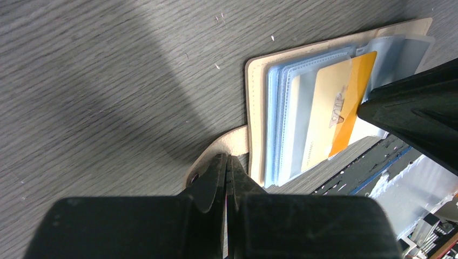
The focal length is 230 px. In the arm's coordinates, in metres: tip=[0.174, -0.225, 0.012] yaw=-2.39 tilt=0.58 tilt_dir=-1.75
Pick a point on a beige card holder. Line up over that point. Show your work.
Beige card holder: at (243, 140)
Going straight down, the gripper lands at: (222, 156)
Gap right in the picture ≈ 0.015 m
Gap up in the picture ≈ 0.008 m
Picture right, in the arm's axes = (cos(yaw), sin(yaw)) = (cos(-2.39), sin(-2.39)) = (-0.731, -0.683)
Picture up, in the arm's axes = (-sin(yaw), cos(yaw)) = (0.683, -0.731)
Move = gap right × picture right + gap up × picture up = 0.015 × (-0.731, -0.683) + 0.008 × (0.683, -0.731) = (-0.006, -0.016) m
Target = tip + move = (0.174, -0.225) + (-0.006, -0.016) = (0.168, -0.241) m
Distance to move = √((-0.006)² + (-0.016)²) = 0.017 m
Already lined up (within 0.02 m)? 0.017 < 0.02, so yes
